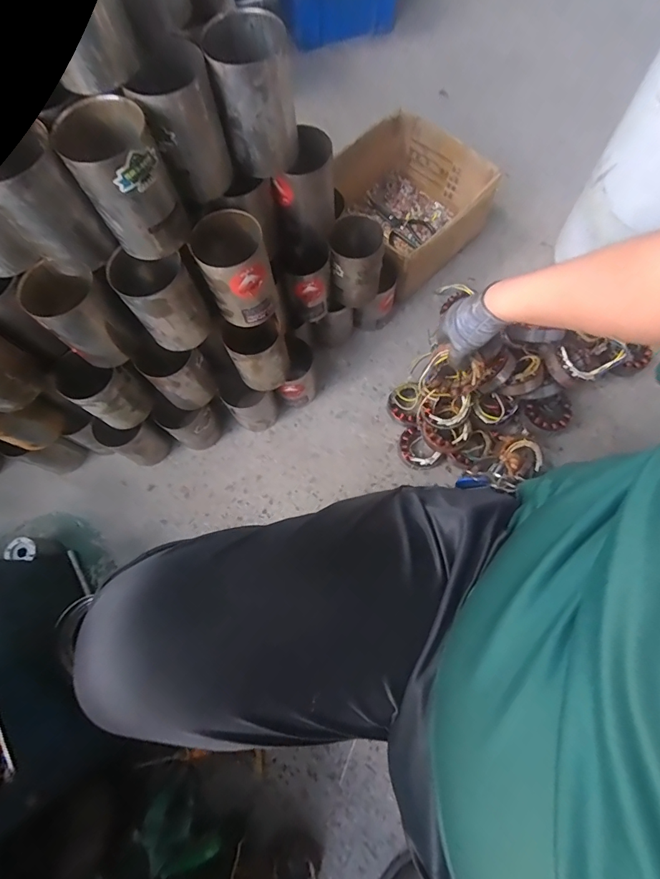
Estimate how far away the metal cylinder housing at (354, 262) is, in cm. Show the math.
Opposite edges: (357, 215), (357, 309)
Real size ≈ 16.9 cm
Size in the image = 309 − 215 = 94 px
Focal length ≈ 420 px
Depth = focal length × real size ÷ size in the image = 420 × 16.9 ÷ 94 = 75.5 cm
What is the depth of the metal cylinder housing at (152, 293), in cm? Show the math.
Opposite edges: (119, 247), (200, 345)
Real size ≈ 17.7 cm
Size in the image = √((200 − 119)² + (345 − 247)²) = 127 px
Depth = focal length × real size ÷ size in the image = 420 × 17.7 ÷ 127 = 58.5 cm
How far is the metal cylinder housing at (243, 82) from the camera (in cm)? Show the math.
Opposite edges: (234, 9), (282, 173)
Real size ≈ 20.9 cm
Size in the image = √((282 − 234)² + (173 − 9)²) = 171 px
Depth = focal length × real size ÷ size in the image = 420 × 20.9 ÷ 171 = 51.3 cm
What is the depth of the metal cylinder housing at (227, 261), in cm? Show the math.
Opposite edges: (210, 213), (264, 322)
Real size ≈ 17.1 cm
Size in the image = √((264 − 210)² + (322 − 213)²) = 122 px
Depth = focal length × real size ÷ size in the image = 420 × 17.1 ÷ 122 = 58.9 cm
